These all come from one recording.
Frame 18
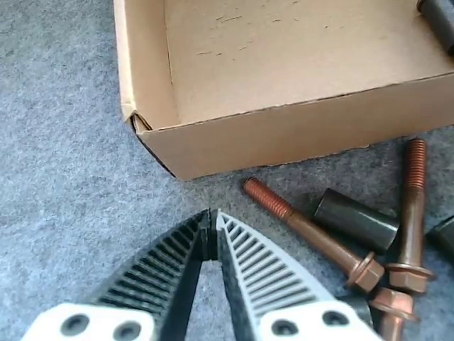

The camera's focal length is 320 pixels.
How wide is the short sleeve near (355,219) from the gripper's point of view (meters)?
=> 0.015 meters
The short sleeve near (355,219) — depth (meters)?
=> 0.137 meters
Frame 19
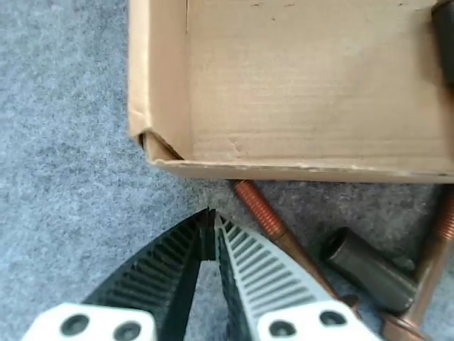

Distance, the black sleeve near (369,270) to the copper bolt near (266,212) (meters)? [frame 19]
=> 0.044 meters
